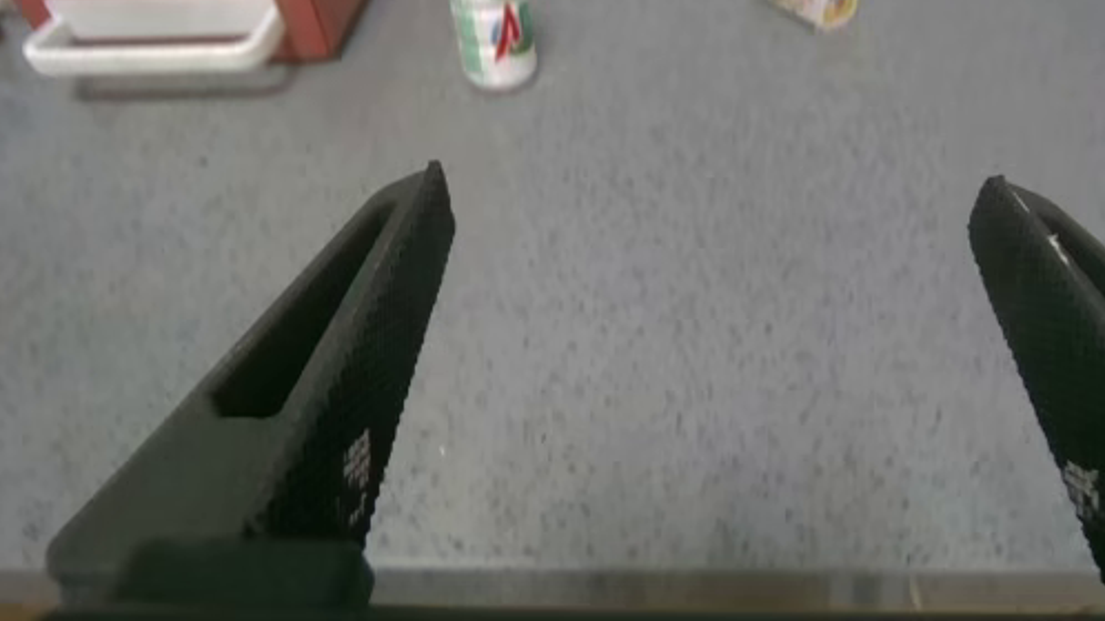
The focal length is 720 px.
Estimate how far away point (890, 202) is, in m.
0.416
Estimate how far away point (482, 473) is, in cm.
29.9
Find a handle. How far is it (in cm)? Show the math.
Pixel: (116, 14)
Opposite edges: (29, 36), (284, 30)
Size in the image = √((284 − 29)² + (36 − 30)²) = 255 px
Physical size ≈ 15.9 cm
Depth = focal length × physical size ÷ size in the image = 720 × 15.9 ÷ 255 = 44.9 cm
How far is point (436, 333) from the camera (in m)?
0.350
